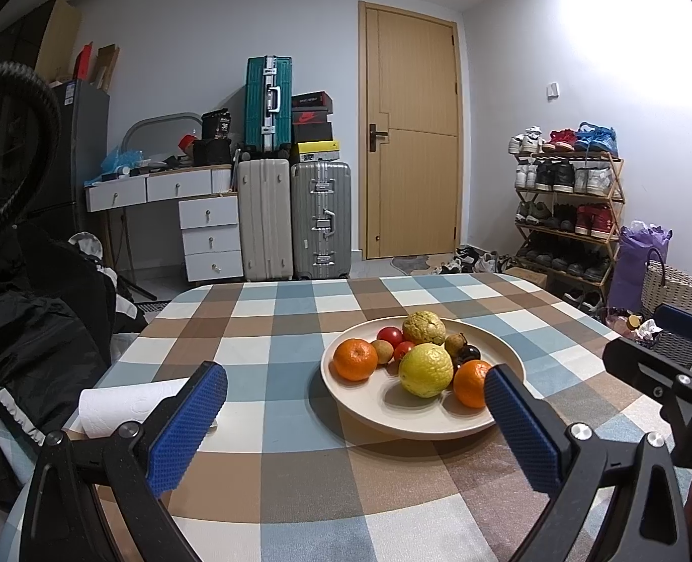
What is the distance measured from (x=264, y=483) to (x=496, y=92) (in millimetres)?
3077

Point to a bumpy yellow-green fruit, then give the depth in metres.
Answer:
(424,328), 0.357 metres

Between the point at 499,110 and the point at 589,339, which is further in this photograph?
the point at 499,110

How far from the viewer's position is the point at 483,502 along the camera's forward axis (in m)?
0.166

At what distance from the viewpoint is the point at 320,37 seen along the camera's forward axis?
200.9 cm

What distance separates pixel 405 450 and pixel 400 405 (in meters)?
0.057

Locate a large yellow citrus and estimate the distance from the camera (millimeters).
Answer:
(426, 370), 272 millimeters

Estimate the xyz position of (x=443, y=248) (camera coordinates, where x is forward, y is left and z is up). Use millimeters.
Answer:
(2925, -959, 320)

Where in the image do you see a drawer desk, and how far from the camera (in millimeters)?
(190, 221), 1693 millimeters

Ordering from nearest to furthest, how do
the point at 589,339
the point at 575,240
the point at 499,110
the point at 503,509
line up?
1. the point at 503,509
2. the point at 589,339
3. the point at 575,240
4. the point at 499,110

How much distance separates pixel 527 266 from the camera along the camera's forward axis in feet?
6.080

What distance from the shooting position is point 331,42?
80.60 inches

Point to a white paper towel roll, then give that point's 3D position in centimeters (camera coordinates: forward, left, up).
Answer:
(132, 407), at (21.1, 19.4, -11.5)

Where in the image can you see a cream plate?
(399, 419)

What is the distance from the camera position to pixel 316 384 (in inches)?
12.75

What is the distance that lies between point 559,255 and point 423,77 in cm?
200.4

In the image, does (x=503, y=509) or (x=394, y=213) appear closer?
(x=503, y=509)

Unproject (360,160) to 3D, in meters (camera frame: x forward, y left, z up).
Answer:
(2.481, -0.121, 1.024)

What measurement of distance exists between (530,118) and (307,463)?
2.672 m

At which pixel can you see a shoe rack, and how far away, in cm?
[567,211], 153.6 cm

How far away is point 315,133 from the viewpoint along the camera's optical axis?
191.0 cm

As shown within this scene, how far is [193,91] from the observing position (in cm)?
186.6

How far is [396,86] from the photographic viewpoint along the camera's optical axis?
233.8 centimetres
